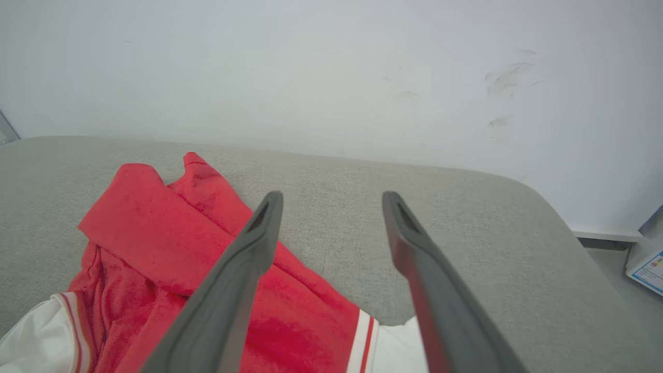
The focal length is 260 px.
| greater camera distance (the spot at pixel (605,288), the spot at pixel (265,356)) | the spot at pixel (605,288) |
| the spot at pixel (334,250) observed depth | 11.0 in |
| depth of the spot at pixel (251,177) | 15.3 in |
| the spot at pixel (265,356) ↔ the spot at pixel (605,288) distance | 14.0 in |
